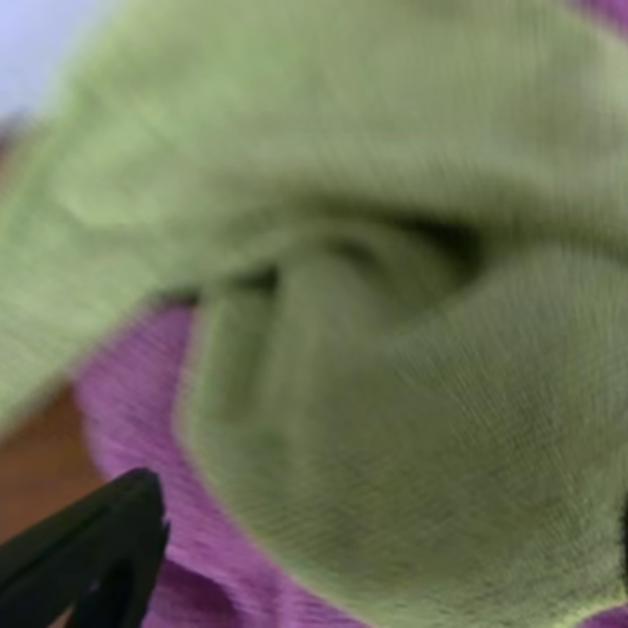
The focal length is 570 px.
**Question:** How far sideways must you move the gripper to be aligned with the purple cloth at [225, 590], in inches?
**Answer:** 1.8 in left, more or less.

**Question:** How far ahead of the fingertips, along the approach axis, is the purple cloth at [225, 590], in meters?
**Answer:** That'd be 0.038 m.

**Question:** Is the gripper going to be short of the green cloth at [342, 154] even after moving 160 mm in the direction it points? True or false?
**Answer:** false

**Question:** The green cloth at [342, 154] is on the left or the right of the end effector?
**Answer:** Pretty sure it's left.

